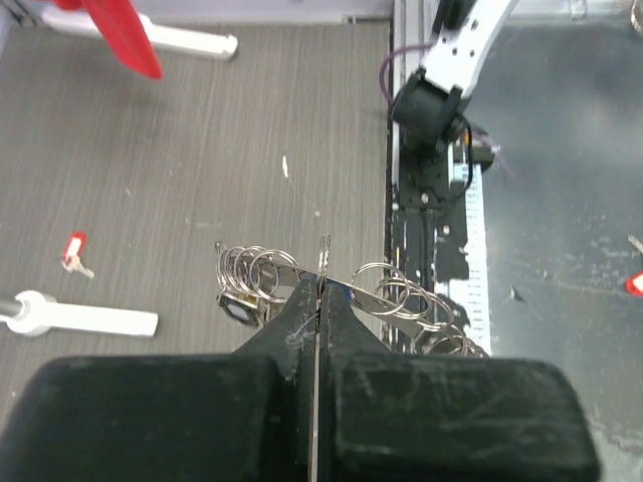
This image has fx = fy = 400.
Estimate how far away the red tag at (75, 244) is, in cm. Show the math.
Real size ≈ 4.3 cm
Opposite edges: (69, 259), (81, 232)
Size in pixels = √((81 - 69)² + (259 - 232)²) = 30 px
Distance from the camera = focal length × real size / size in pixels = 400 × 4.3 / 30 = 57.3 cm
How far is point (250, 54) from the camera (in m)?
0.666
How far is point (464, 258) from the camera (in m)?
0.531
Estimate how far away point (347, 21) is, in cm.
67.2
